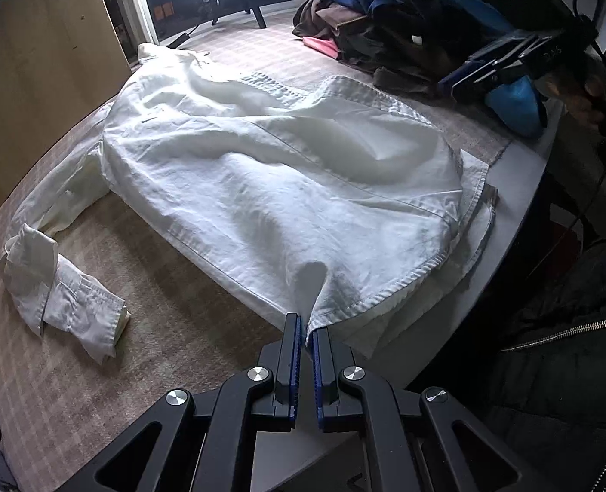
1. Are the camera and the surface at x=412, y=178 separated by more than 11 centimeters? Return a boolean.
true
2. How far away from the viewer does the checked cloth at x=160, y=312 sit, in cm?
15.4 centimeters or so.
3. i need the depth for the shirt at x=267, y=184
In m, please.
Somewhere near 0.185 meters.
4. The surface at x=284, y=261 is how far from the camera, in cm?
Roughly 15.0 centimeters from the viewpoint.
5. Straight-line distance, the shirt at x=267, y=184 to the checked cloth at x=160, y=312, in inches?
Just about 4.6 inches.
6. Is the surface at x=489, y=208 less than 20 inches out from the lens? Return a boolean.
true
